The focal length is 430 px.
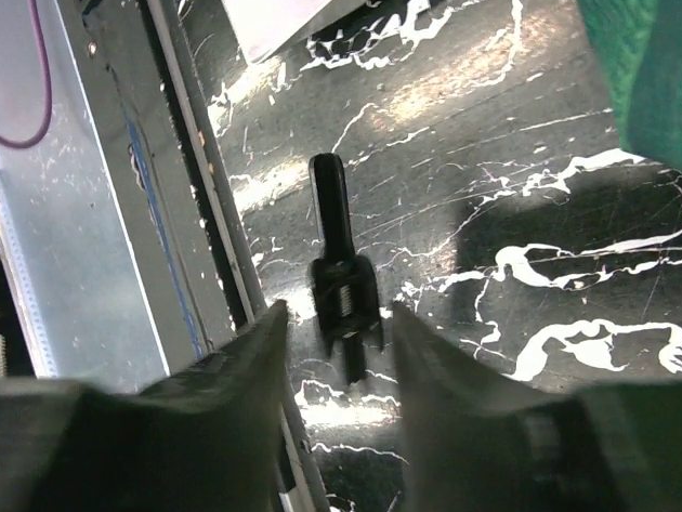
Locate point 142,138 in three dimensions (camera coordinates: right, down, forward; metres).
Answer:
(-0.172, -0.102, 0.367)

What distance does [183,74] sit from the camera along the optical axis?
322 millimetres

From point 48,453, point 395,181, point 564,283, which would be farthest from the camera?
point 395,181

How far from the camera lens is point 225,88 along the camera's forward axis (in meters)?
0.295

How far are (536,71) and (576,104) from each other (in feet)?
0.071

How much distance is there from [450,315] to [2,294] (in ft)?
2.678

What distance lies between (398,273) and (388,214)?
33mm

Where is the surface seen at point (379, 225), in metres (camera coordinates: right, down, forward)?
(0.021, -0.017, 0.236)

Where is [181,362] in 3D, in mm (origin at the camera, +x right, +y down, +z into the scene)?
(-148, 98, 392)

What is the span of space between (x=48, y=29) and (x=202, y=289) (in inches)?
13.31

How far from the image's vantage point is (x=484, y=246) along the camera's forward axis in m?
0.201

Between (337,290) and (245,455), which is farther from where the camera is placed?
(337,290)

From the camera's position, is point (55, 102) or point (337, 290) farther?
point (55, 102)

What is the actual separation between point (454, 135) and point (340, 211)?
0.085m

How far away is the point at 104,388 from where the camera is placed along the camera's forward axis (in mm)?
520

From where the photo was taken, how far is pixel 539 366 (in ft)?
0.641

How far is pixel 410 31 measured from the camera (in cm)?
20.5

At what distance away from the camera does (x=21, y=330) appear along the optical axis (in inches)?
27.55

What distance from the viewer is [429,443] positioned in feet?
0.256

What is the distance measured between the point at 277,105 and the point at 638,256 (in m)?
0.211

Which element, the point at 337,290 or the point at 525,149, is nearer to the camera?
the point at 337,290

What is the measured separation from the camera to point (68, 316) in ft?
1.817

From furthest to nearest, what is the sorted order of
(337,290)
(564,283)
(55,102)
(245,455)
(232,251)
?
1. (55,102)
2. (232,251)
3. (564,283)
4. (337,290)
5. (245,455)
